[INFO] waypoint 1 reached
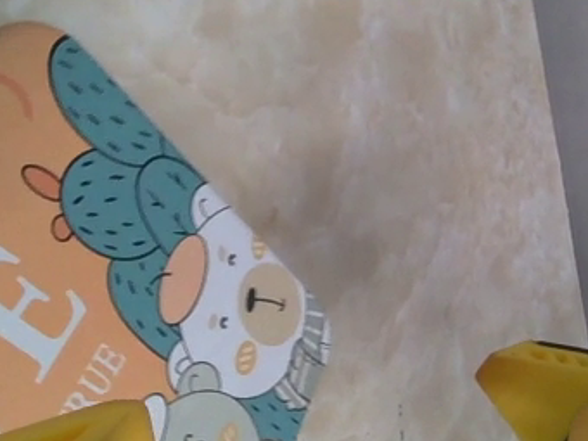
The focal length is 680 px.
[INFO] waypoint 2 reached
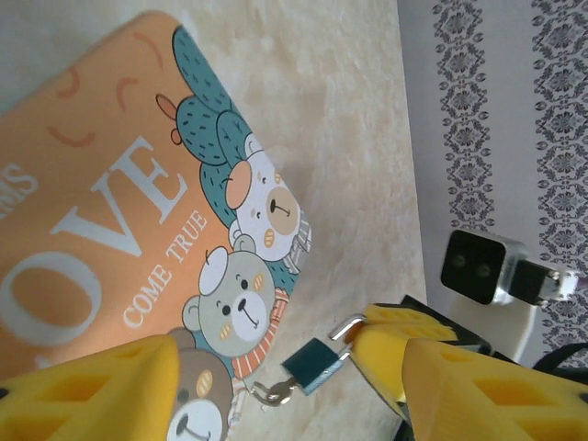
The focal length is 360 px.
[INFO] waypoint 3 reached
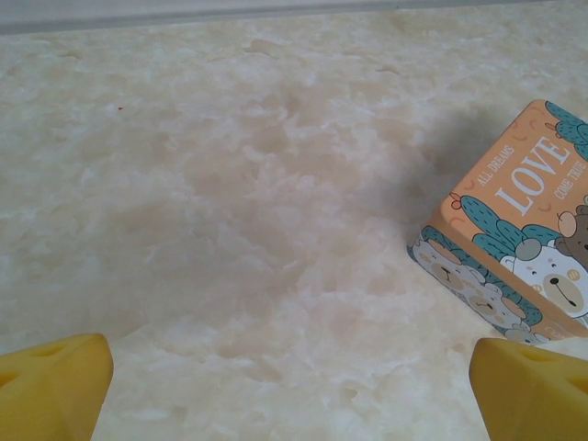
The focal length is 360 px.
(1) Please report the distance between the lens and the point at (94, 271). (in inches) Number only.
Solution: 11.6
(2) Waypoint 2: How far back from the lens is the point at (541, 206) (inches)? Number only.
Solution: 22.4
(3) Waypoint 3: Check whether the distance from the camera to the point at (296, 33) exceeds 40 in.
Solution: No
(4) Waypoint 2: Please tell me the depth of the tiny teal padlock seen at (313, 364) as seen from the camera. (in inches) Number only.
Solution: 7.2
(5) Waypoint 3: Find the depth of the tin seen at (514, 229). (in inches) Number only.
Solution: 9.9
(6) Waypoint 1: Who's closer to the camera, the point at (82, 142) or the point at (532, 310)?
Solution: point at (82, 142)
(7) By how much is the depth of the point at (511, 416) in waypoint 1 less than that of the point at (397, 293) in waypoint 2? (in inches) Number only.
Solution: 8.3
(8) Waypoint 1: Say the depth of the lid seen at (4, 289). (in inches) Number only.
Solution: 5.3
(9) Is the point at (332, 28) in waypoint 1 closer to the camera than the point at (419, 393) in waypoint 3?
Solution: No
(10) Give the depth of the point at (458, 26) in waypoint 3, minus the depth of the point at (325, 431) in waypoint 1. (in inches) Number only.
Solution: 6.1
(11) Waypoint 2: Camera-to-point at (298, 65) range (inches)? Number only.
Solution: 12.7
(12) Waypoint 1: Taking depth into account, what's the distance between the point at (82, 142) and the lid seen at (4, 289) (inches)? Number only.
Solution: 1.4
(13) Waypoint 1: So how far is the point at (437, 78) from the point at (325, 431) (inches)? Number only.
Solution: 8.9
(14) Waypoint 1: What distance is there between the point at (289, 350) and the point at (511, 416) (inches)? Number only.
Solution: 6.3
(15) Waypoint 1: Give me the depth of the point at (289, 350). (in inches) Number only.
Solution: 7.7
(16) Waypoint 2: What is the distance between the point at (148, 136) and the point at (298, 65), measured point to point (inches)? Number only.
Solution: 9.5
